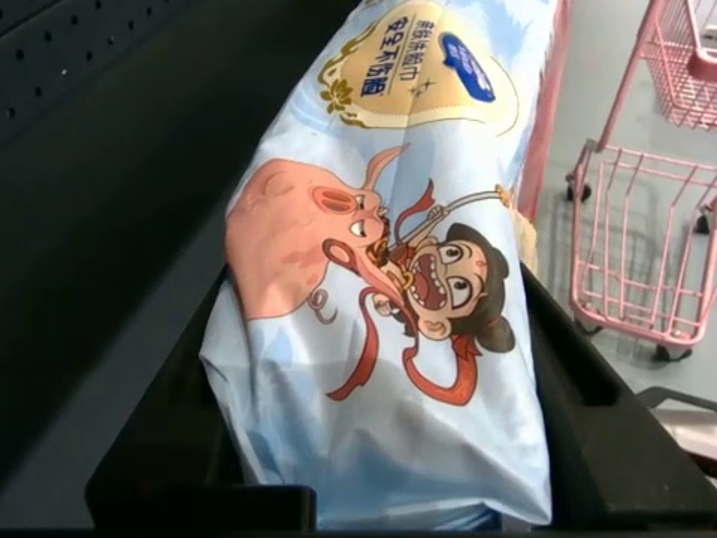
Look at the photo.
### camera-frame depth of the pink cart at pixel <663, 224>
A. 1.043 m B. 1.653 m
B

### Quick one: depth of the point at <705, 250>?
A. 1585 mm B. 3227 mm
A

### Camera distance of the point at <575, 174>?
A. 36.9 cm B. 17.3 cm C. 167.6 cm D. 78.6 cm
C

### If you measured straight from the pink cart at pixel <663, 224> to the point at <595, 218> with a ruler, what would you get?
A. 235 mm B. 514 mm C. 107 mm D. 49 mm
A

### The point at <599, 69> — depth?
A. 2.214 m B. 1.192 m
A

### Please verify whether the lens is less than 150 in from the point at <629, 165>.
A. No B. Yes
B

